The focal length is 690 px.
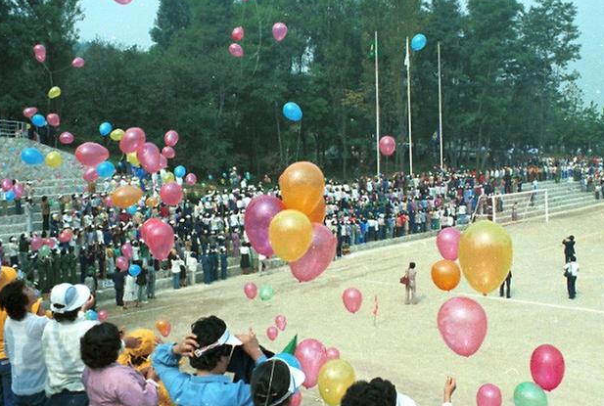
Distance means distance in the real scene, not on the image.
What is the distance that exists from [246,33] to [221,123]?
7.63 metres

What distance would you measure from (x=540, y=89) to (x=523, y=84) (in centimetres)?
200

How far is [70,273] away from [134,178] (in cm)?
413

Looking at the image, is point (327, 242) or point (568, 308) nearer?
point (327, 242)

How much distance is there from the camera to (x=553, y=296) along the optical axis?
13538mm

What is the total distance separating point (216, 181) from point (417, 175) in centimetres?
1113

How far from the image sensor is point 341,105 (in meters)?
37.0

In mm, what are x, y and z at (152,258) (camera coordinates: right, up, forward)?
(-3298, -1228, 15435)

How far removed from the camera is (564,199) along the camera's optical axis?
103 ft

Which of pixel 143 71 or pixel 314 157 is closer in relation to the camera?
pixel 143 71

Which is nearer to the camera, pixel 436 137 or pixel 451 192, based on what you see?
pixel 451 192

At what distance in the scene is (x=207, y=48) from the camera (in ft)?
124

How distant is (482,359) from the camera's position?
9.63 meters

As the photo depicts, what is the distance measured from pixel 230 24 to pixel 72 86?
13.7 meters

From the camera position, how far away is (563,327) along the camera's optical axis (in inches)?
444

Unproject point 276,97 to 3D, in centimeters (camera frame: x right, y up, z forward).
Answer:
(-121, 505, 3298)

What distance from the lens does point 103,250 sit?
15.7 m

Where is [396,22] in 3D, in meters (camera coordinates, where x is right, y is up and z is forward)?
(4.38, 8.31, 31.55)

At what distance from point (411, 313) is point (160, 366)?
33.3 ft

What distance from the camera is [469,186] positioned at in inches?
1074

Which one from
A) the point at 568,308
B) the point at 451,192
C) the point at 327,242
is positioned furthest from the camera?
the point at 451,192

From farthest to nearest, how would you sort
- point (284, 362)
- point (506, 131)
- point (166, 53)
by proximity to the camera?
point (506, 131), point (166, 53), point (284, 362)

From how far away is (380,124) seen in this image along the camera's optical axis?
1476 inches
